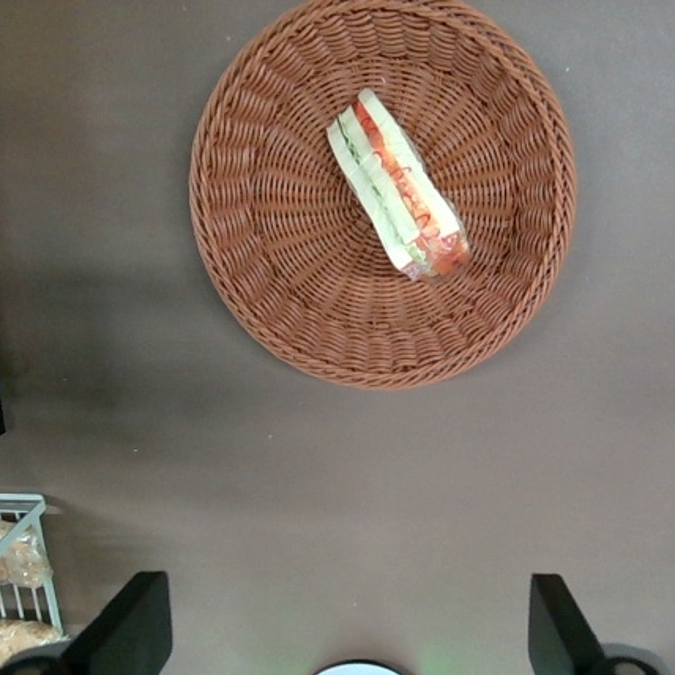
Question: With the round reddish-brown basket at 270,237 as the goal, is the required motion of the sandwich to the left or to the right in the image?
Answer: Left

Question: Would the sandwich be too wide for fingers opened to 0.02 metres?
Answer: Yep

